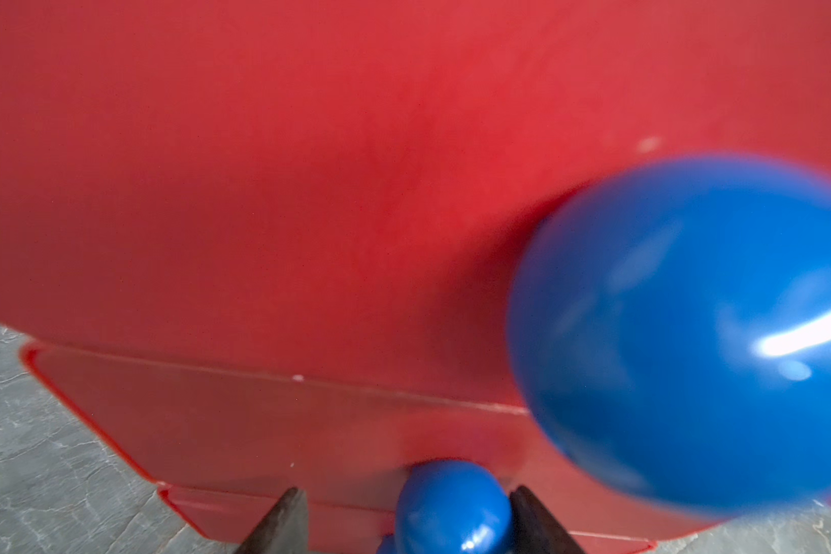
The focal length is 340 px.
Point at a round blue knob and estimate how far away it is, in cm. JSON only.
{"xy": [454, 517], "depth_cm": 7.7}
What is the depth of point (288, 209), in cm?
4.6
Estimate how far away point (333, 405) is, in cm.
7.3
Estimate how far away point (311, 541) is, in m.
0.154
